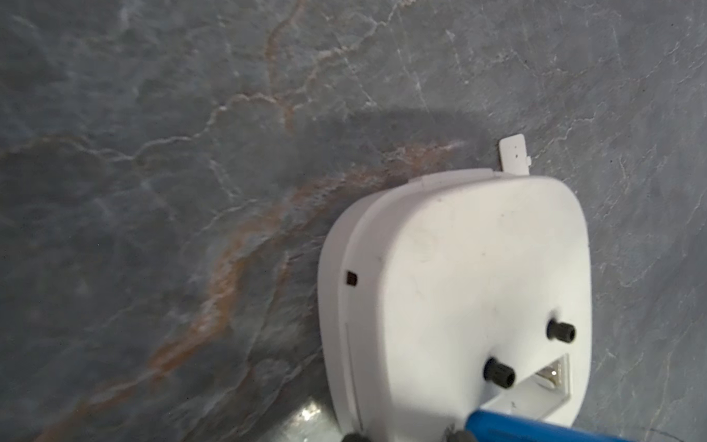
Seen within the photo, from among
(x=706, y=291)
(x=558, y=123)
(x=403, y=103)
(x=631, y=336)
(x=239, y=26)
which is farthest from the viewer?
(x=706, y=291)

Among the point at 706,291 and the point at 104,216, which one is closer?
the point at 104,216

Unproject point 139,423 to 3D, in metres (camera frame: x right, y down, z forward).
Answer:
(-0.052, 0.048, 0.091)

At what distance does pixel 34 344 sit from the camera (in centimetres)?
8.4

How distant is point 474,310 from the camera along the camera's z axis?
0.087 meters

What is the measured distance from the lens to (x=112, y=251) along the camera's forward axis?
0.090 m

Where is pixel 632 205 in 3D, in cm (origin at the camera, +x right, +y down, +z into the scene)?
(17.6, -0.9, 20.0)

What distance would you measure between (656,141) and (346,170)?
0.228m

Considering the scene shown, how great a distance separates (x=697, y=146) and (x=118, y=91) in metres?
0.360

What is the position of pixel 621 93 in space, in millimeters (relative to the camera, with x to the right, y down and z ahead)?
(155, -69, 190)

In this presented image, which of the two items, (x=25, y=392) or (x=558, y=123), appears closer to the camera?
(x=25, y=392)

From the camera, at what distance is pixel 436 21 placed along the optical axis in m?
0.130

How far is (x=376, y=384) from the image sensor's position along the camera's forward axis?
0.077 m

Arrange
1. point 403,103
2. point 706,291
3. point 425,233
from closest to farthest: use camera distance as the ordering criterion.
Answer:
point 425,233 < point 403,103 < point 706,291

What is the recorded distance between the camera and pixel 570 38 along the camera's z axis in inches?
6.56

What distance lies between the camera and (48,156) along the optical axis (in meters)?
0.086

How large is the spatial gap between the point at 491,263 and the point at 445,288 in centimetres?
1.7

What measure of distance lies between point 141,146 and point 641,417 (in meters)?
0.322

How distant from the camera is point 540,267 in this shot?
0.328ft

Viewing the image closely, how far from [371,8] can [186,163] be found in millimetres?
73

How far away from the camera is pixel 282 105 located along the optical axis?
0.107 meters

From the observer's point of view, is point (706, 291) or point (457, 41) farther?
point (706, 291)

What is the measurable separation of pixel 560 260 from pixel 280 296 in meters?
0.088
